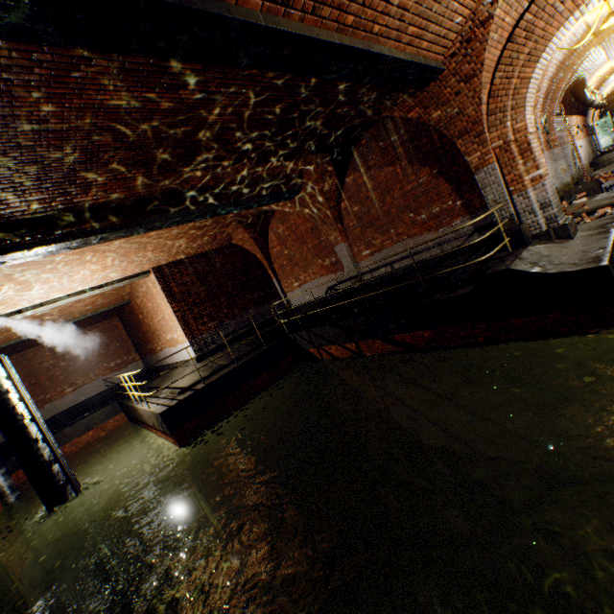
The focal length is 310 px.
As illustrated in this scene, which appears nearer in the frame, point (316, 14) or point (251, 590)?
point (316, 14)

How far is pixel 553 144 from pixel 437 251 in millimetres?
6989

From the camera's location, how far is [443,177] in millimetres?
8023

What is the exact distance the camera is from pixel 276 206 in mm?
10984

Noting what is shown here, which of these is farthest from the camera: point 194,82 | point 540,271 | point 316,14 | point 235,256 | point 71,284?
point 235,256

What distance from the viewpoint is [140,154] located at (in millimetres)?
5211

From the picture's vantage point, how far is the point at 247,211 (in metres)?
11.1

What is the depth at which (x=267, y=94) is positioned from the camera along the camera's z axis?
16.1ft

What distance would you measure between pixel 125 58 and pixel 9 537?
14.7m

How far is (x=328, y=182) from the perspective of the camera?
9977mm

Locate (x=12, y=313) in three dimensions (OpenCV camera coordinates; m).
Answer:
(-8.63, 0.18, 9.01)

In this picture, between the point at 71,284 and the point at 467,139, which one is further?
the point at 71,284

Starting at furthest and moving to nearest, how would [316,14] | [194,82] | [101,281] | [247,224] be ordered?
[247,224], [101,281], [194,82], [316,14]

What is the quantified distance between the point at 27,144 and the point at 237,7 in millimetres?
3172

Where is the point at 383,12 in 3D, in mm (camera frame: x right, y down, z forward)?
(1039, -4007, 4184)

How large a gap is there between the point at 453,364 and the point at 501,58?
6586mm

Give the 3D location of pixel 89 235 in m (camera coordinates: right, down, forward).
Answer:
(-4.41, -1.45, 6.23)

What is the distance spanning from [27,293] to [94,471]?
1118 cm

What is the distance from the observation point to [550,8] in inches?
221

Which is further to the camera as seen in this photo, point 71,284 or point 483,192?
point 71,284

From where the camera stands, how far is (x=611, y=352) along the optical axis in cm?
522

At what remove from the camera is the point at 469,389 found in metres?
7.35

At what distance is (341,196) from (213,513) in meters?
10.9
